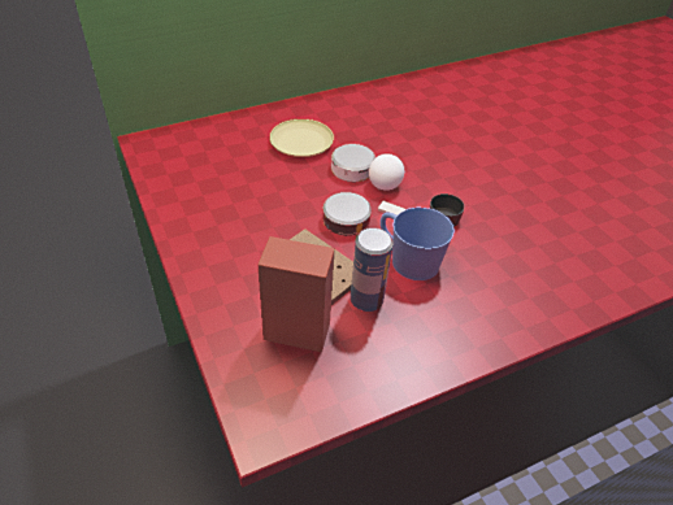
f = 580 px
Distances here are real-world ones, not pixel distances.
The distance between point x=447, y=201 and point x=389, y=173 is 12 cm.
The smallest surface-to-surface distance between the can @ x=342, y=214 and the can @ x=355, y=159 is 7 cm.
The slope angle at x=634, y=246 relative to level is 0°.
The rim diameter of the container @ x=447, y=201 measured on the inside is 6 cm.
